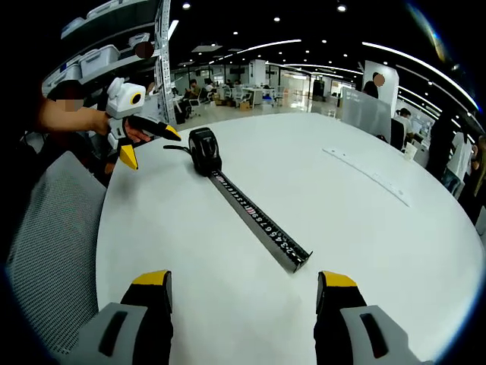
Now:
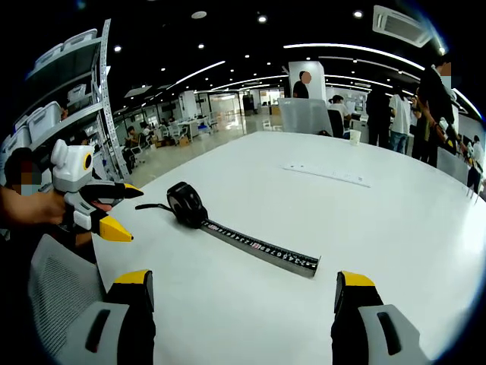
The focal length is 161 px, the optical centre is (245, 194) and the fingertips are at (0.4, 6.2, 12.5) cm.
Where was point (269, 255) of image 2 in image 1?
[258, 227]
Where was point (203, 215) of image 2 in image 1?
[217, 165]
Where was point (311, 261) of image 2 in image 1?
[299, 252]
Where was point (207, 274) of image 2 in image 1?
[190, 220]
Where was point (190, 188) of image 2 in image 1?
[209, 133]
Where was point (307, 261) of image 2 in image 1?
[295, 251]
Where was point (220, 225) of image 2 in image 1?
[227, 179]
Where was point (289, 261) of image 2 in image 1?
[275, 242]
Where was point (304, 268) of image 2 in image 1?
[288, 257]
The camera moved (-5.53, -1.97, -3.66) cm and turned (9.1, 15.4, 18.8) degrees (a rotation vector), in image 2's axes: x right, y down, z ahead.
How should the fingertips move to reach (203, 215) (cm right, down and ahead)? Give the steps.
Same point in image 1: (217, 165)
Lens distortion: small
Corrected for the turn = (217, 165) rotated by (-9.1, -15.4, -18.8) degrees = (166, 208)
Parallax in x = 166 - 203 = -37 px
Pixels from centre = 166 - 245 = -79 px
Depth = (focal length · move right - pixels from centre · move ahead) / parallax = (161 · (-5.53) - (-79) · (-3.66)) / (-37) = (-890.33 - 289.14) / (-37) = -1179.47 / (-37) = 31.9 cm
Right of the camera ≈ -8.4 cm
Down from the camera ≈ 4.4 cm
Offset = (right, down, depth) - fingertips = (-8.4, 4.4, 31.9) - (0.4, 6.2, 12.5) = (-8.8, -1.8, 19.4) cm
Is that point where the fingertips would close? no
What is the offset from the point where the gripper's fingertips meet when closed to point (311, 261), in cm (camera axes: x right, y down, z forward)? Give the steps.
Same point in image 1: (299, 252)
Lens distortion: too large to triangulate
Depth by eye ≈ 20.4 cm
Right of the camera ≈ 9.5 cm
Down from the camera ≈ 9.7 cm
Offset = (right, down, depth) - fingertips = (9.5, 9.7, 20.4) - (0.4, 6.2, 12.5) = (9.1, 3.5, 7.9) cm
Is that point where the fingertips would close? no
